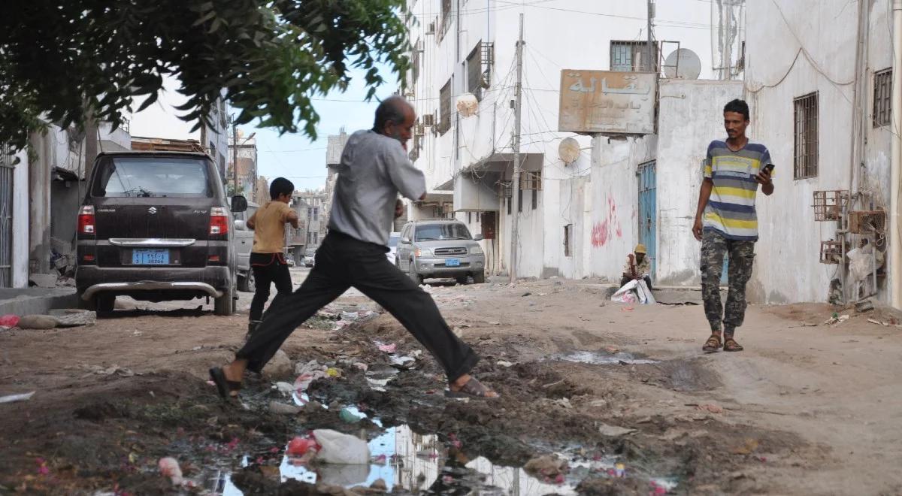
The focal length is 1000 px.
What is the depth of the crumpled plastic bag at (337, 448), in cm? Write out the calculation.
Edge pixels: (317, 444), (369, 447)
Physical span ≈ 22.7 cm
Apparent span = √((369 - 317)² + (447 - 444)²) = 52 px
Depth = focal length × physical span / apparent span = 1000 × 22.7 / 52 = 436.5 cm
